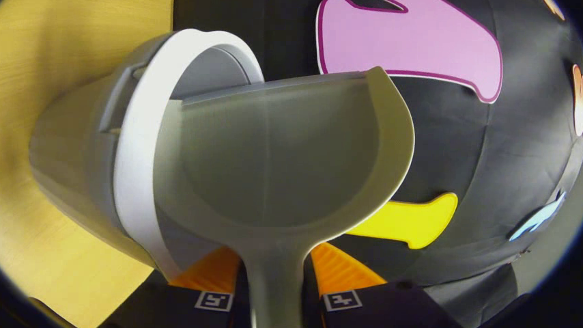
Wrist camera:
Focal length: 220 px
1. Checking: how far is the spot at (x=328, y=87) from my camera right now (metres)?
0.167 m
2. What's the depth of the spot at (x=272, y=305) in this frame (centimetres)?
8.6 cm
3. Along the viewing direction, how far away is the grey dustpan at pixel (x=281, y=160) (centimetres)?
17.1 cm
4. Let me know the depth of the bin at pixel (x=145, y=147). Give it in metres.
0.082 m
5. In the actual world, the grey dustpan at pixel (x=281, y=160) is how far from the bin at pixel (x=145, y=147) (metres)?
0.106 m
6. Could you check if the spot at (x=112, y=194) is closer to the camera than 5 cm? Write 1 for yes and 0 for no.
0
